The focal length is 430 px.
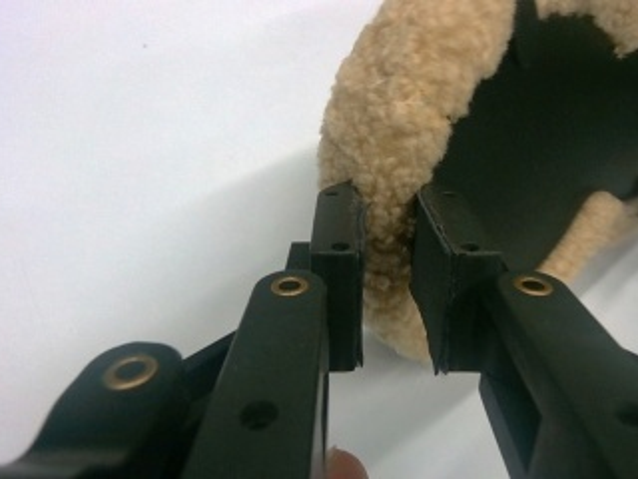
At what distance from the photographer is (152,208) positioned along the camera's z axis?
18.5 cm

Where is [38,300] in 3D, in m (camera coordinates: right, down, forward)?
(-0.098, 0.021, 0.161)

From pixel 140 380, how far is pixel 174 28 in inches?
9.34

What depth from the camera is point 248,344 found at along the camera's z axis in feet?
0.21

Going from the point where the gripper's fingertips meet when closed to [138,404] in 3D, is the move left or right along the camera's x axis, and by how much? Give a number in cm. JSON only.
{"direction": "left", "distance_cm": 3.8}

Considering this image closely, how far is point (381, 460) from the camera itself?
14.1 centimetres

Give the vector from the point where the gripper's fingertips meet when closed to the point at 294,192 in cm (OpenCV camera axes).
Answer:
(-2.6, -1.6, 9.0)

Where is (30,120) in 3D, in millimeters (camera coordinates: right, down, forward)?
(-127, -53, 204)

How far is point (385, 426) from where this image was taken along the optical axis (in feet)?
0.48

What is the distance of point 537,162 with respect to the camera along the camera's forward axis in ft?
0.46

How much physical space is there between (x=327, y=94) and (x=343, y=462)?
176mm

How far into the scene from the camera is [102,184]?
0.621ft

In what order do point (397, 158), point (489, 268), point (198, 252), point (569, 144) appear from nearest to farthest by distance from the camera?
point (489, 268) < point (397, 158) < point (569, 144) < point (198, 252)

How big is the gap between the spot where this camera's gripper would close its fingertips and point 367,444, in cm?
8.2

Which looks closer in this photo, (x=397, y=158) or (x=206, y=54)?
(x=397, y=158)

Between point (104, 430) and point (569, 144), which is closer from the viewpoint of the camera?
point (104, 430)

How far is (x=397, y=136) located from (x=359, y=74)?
0.02m

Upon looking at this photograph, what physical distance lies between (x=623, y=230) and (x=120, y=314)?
0.22m

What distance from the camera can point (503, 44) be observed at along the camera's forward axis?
0.321ft

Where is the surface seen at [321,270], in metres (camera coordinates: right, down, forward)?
(0.001, 0.006, 0.081)

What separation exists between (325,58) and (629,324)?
0.20 metres

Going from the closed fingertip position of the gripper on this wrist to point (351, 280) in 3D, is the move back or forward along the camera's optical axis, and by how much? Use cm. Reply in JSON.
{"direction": "back", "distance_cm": 2.5}

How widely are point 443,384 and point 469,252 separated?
9.6 cm

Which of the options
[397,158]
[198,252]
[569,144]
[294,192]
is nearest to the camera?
[397,158]

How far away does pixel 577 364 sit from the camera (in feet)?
0.18

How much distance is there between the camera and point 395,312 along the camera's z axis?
116mm

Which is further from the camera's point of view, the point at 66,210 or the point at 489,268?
the point at 66,210
